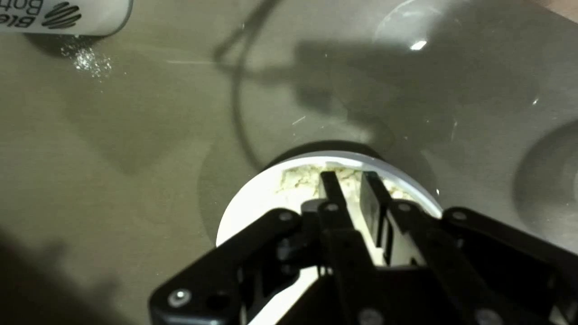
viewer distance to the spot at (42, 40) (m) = 0.32
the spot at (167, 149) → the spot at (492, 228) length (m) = 0.27
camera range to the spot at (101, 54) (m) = 0.30
